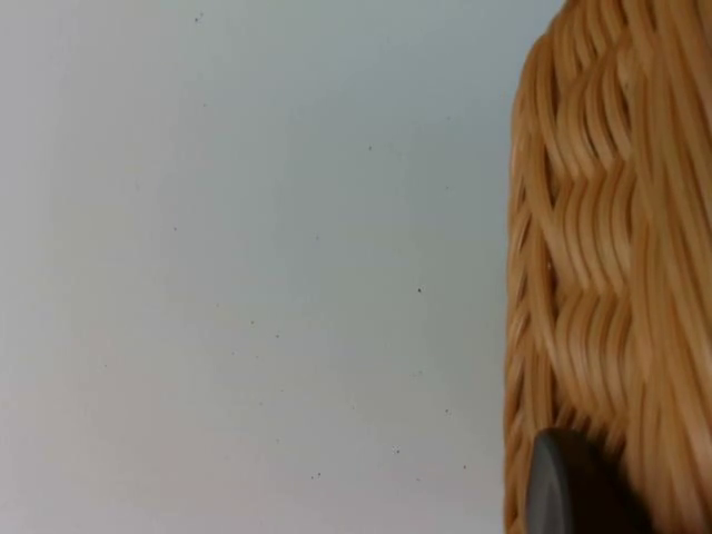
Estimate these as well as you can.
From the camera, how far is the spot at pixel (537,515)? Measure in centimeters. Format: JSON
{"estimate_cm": 10.7}
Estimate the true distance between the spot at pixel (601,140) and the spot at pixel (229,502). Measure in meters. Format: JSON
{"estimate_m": 0.189}
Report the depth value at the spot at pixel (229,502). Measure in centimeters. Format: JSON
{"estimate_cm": 23.9}
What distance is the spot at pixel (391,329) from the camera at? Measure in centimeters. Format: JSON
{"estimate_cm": 26.6}
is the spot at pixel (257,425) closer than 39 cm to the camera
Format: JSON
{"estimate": true}
